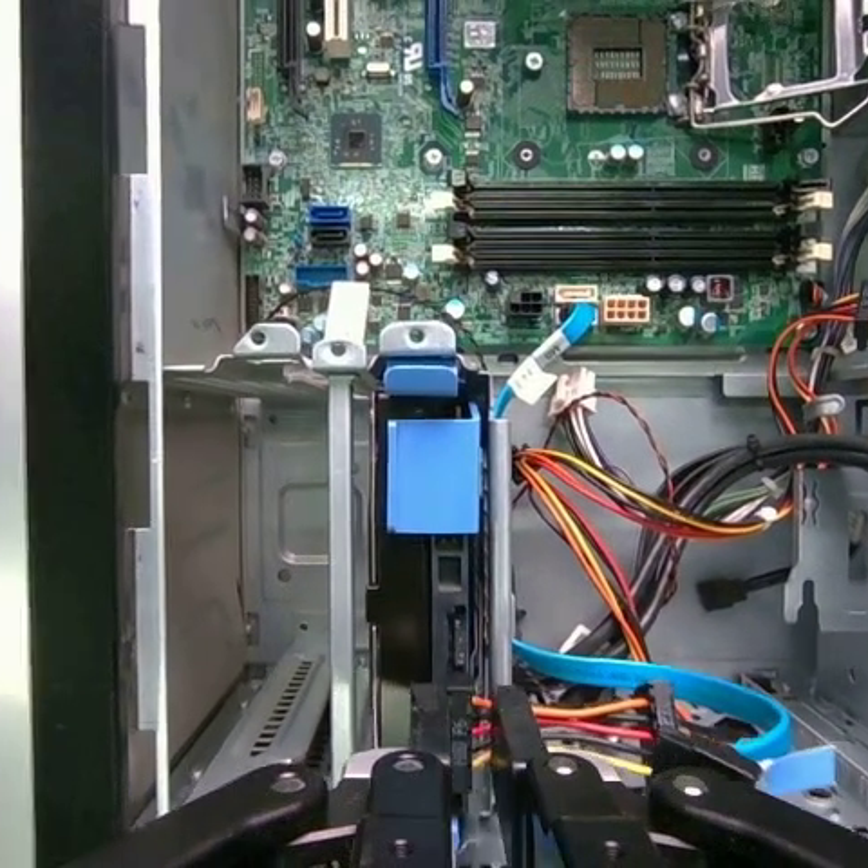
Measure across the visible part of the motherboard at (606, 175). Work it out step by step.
Real size ~ 24.0 cm
Endpoints: (243, 175), (818, 175)
Size in the image = 818 - 243 = 575 px
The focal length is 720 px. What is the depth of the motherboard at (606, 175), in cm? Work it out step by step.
Distance = focal length * real size / size in the image = 720 * 24.0 / 575 = 30.1 cm
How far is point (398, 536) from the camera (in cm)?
16.7
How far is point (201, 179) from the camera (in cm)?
25.7
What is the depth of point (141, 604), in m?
0.15
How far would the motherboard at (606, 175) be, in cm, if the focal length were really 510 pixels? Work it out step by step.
Distance = focal length * real size / size in the image = 510 * 24.0 / 575 = 21.3 cm
